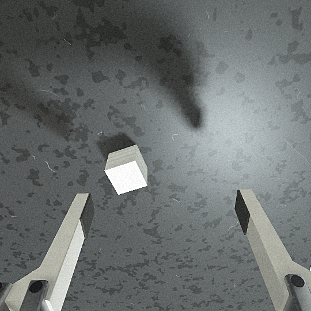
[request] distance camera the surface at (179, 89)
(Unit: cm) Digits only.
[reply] 16.8
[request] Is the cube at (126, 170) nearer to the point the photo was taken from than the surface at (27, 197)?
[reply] yep
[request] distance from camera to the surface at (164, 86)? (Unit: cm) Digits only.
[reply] 16.7
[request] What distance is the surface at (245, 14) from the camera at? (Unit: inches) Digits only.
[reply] 5.7
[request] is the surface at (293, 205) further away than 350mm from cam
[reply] nope
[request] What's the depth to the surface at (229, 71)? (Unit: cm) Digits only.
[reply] 16.2
